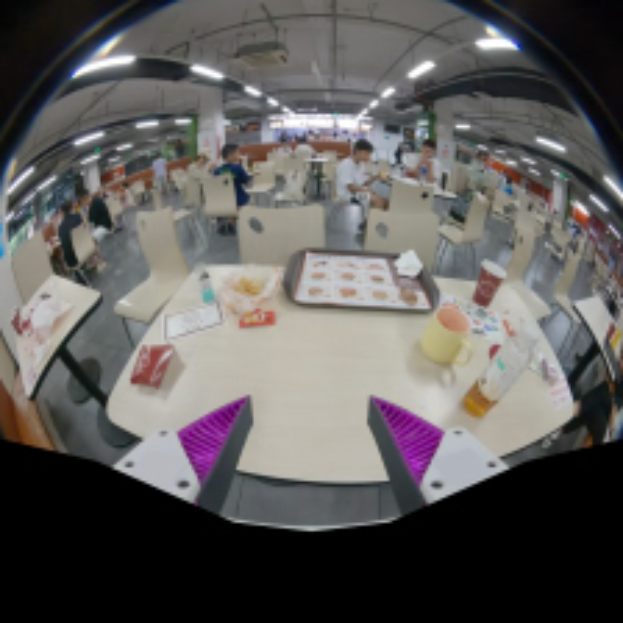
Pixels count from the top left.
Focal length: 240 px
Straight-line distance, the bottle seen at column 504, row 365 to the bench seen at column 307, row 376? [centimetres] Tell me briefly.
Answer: About 35.4 centimeters apart.
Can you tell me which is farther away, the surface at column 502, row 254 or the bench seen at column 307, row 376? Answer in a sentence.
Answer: The surface at column 502, row 254 is the farther one.
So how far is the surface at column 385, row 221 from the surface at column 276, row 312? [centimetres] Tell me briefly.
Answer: 60.4 centimeters
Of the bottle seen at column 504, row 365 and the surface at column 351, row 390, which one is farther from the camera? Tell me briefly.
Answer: Looks like the surface at column 351, row 390.
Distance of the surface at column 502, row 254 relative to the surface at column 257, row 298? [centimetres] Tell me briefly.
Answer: 403.8 centimeters
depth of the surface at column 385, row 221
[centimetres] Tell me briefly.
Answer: Looks like 89.5 centimeters.
